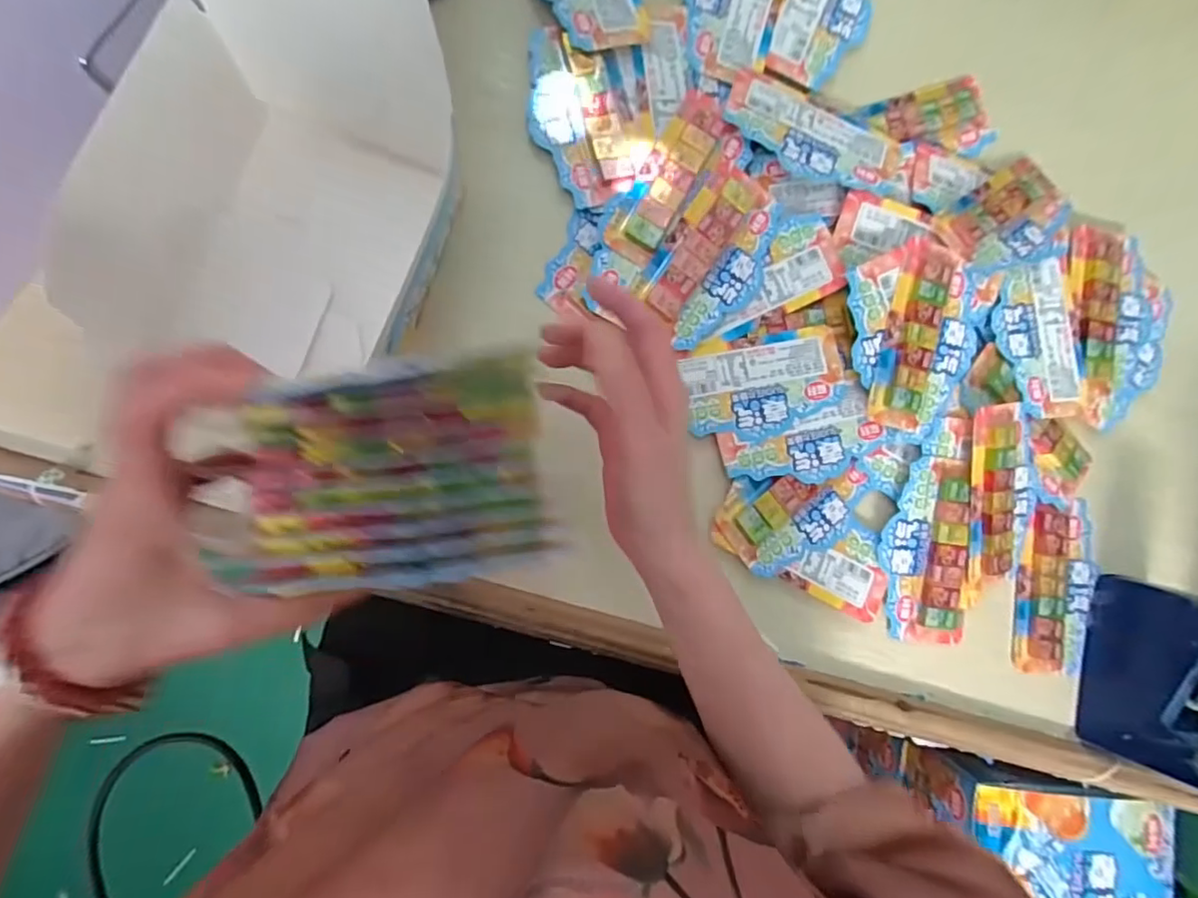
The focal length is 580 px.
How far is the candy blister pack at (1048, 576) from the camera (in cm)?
48.0
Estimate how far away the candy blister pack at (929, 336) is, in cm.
45.0
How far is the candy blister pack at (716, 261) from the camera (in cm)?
43.8
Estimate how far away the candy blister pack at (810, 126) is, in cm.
45.4
